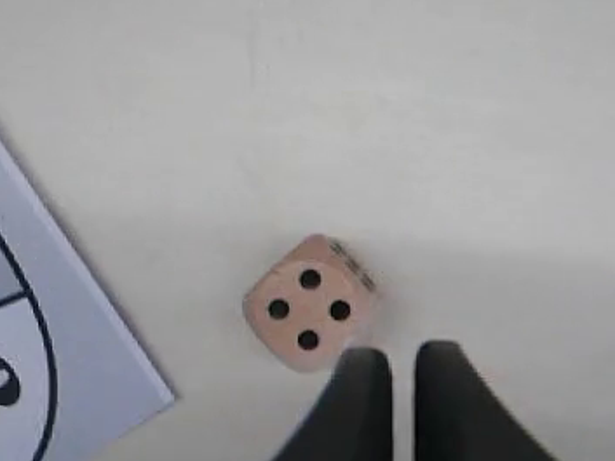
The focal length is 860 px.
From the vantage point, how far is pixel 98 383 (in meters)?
0.261

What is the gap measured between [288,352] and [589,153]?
101 millimetres

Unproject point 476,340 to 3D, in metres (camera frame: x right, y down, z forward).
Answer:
(0.048, 0.032, 0.244)

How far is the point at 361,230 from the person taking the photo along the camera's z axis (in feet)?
0.816

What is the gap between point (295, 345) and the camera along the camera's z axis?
0.732ft

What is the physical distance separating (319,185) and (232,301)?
0.141ft

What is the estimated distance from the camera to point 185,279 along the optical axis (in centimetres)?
25.7

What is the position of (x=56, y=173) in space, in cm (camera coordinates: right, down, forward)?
(-7.4, -1.7, 26.2)

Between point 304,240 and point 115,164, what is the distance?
0.067 meters

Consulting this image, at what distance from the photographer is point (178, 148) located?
25.7 cm

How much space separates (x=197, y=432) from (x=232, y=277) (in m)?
0.047

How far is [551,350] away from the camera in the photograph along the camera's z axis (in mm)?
241

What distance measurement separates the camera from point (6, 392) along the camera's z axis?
0.872 ft

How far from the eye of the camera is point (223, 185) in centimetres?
25.5

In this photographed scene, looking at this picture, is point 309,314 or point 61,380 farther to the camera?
point 61,380

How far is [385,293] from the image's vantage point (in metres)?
0.248

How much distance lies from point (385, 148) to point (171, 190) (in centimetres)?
6.5

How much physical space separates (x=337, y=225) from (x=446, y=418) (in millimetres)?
159

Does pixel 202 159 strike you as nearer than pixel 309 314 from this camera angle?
No

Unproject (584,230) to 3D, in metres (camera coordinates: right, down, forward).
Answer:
(0.078, 0.000, 0.239)

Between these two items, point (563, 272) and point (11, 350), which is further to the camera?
point (11, 350)
